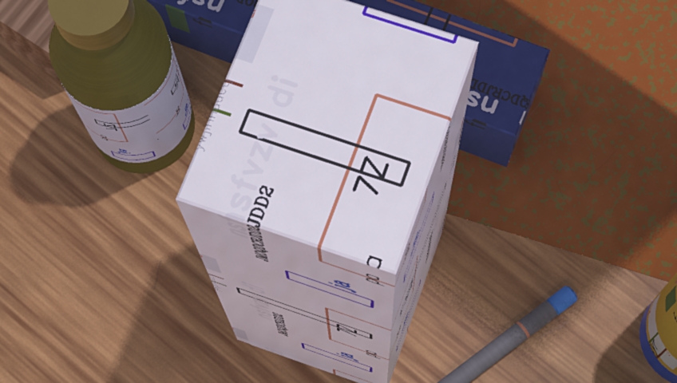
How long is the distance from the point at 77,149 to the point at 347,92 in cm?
24.4

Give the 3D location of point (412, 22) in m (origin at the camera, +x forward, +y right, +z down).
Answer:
(0.410, 0.023, -0.052)

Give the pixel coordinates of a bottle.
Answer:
(123, 80)

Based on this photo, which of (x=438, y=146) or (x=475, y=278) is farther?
(x=475, y=278)

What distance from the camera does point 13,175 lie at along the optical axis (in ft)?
2.003

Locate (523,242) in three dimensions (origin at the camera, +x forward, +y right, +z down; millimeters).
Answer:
(596, 82, 23)

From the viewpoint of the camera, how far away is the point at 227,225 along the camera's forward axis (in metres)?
0.402

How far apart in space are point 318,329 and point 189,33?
17.6 centimetres

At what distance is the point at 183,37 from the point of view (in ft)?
2.030

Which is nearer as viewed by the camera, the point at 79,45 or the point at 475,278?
the point at 79,45

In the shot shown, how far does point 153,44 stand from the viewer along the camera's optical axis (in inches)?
20.54

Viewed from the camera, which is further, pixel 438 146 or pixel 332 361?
pixel 332 361

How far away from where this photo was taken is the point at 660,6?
630 mm

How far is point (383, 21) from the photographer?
0.411m

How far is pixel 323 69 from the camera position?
1.332 feet

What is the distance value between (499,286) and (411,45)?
207 millimetres

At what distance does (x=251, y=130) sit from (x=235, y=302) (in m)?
0.124

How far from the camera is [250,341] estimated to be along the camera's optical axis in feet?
1.887
